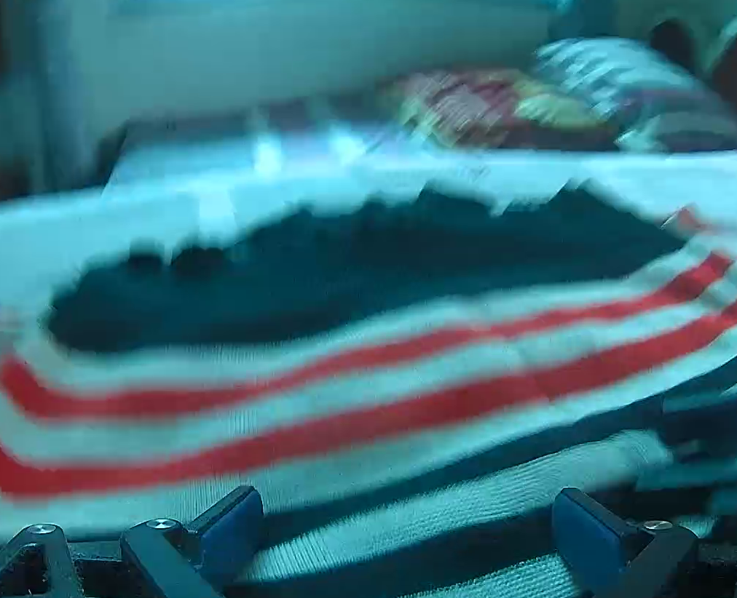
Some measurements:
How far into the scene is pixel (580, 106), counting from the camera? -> 135.4 cm
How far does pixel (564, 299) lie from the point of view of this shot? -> 25.3 cm
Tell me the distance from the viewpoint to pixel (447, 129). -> 123.8 cm
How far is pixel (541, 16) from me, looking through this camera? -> 181.5 cm
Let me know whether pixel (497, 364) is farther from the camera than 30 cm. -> no
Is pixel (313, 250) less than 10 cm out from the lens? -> no
